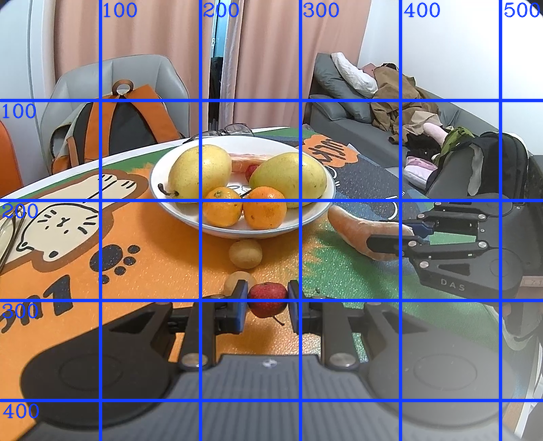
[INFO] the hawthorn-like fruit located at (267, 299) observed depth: 13.0cm
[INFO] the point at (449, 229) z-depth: 19.3cm
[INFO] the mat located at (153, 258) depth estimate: 21.5cm
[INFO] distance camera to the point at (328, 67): 179.9cm
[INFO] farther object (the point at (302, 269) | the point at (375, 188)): The point at (375, 188)
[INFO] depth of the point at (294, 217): 26.0cm
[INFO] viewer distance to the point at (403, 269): 24.4cm
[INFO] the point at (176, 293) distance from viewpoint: 19.1cm
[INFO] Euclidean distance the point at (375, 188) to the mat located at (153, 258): 32.9cm
